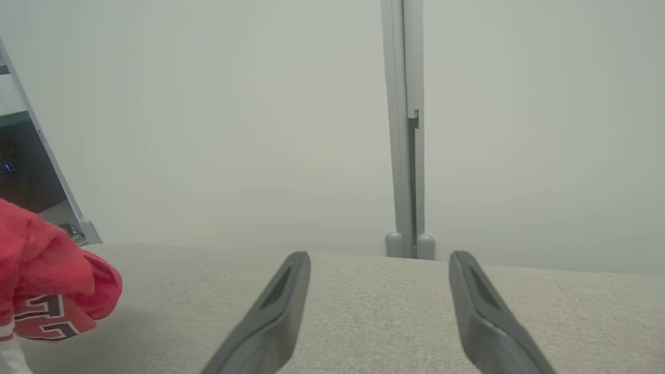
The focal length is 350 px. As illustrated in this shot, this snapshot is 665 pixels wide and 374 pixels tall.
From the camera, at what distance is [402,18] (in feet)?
2.052

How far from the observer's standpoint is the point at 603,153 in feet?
1.826

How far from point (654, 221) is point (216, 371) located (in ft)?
2.552

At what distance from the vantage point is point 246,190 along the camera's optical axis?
88.0 centimetres

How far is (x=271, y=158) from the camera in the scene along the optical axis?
822 mm

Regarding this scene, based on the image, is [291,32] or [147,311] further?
[291,32]

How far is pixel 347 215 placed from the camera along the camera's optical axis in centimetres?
80.3

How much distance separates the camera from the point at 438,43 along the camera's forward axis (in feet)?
1.992

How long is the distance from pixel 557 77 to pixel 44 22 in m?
1.118

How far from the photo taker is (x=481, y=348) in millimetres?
74

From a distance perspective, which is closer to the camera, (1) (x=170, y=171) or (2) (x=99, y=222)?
(1) (x=170, y=171)

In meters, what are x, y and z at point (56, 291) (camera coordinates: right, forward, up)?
(-0.183, 0.240, -0.070)

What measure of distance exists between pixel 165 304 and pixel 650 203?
773 millimetres

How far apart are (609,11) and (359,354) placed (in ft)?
1.976

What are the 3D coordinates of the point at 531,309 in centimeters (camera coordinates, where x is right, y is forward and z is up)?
(19.4, 31.1, -12.0)

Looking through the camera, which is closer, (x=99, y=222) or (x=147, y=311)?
(x=147, y=311)

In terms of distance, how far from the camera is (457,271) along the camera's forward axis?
0.092 metres

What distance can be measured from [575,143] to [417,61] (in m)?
0.311

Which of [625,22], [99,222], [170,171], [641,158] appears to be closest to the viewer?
[625,22]

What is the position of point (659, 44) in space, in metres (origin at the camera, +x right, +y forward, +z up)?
(0.485, 0.482, 0.217)

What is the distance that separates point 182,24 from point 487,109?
0.631 m

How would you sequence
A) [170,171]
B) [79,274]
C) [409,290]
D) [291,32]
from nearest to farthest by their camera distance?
[79,274]
[409,290]
[291,32]
[170,171]

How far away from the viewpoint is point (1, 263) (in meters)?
0.209
